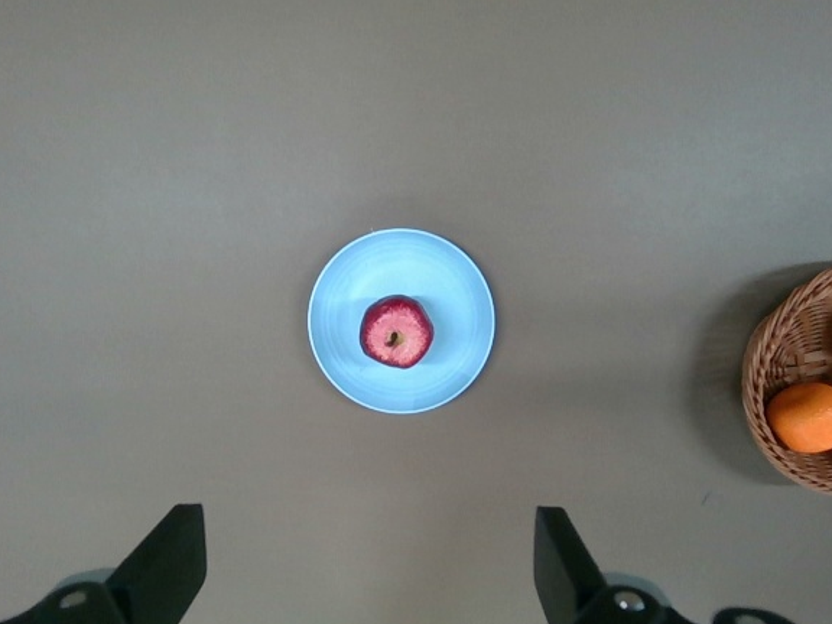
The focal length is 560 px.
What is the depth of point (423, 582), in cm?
67.0
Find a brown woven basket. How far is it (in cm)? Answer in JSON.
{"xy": [790, 353], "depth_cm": 59.8}
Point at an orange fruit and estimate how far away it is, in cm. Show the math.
Location: (808, 416)
Edge pixels: (794, 385), (827, 451)
Apparent size = √((827 - 794)² + (451 - 385)²) = 74 px
Real size ≈ 6.9 cm
Distance = focal length · real size / apparent size = 560 · 6.9 / 74 = 52.2 cm
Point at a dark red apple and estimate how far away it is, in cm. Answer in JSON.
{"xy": [396, 332], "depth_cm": 53.8}
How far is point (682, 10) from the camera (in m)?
0.563
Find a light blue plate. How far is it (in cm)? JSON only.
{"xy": [341, 285], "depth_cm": 60.7}
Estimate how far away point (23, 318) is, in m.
0.633
